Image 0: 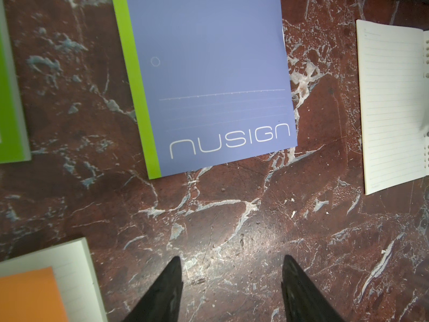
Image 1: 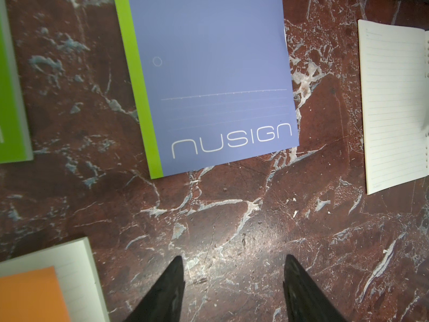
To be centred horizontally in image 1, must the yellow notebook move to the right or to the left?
right
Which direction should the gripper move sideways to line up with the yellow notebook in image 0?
left
